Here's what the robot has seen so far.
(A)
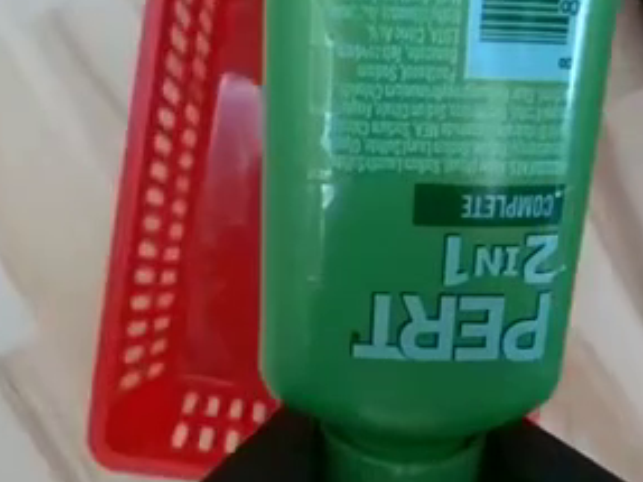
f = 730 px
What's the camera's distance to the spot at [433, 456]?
~8.7 centimetres
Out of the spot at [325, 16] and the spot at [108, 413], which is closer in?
the spot at [325, 16]
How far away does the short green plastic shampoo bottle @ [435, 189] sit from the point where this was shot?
~7.9 centimetres
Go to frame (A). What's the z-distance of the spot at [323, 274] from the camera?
~8.3 centimetres
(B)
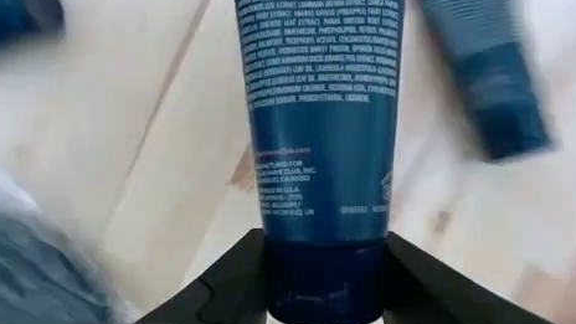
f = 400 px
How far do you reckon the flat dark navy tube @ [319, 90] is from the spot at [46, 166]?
~16.0 centimetres
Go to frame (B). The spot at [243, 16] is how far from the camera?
~8.3 centimetres
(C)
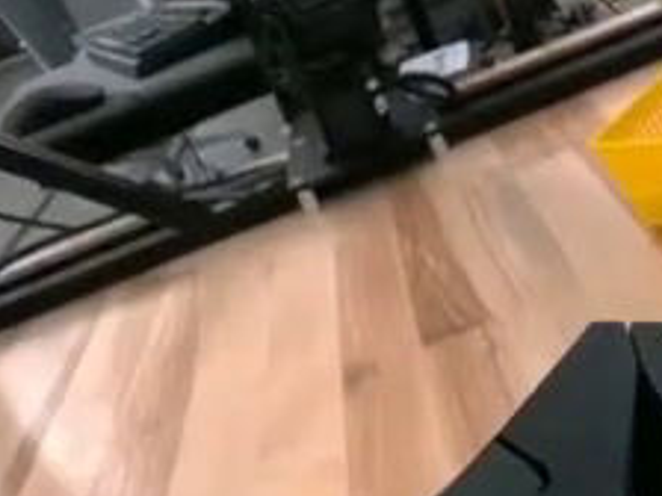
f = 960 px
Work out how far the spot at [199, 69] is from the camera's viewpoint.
~117.4 centimetres
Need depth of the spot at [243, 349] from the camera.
~58.8 centimetres
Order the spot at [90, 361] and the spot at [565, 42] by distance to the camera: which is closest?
the spot at [90, 361]
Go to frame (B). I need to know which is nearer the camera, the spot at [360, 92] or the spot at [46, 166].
the spot at [360, 92]
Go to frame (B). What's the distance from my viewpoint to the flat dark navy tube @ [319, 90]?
~8.0 centimetres
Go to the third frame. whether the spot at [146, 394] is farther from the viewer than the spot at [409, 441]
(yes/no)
yes
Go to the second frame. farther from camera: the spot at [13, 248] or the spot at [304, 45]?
the spot at [13, 248]
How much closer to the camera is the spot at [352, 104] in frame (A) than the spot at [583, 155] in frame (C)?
54.7 centimetres
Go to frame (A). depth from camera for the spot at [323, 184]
~8.1 centimetres
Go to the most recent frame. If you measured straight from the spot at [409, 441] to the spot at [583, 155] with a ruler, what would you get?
~28.2 centimetres
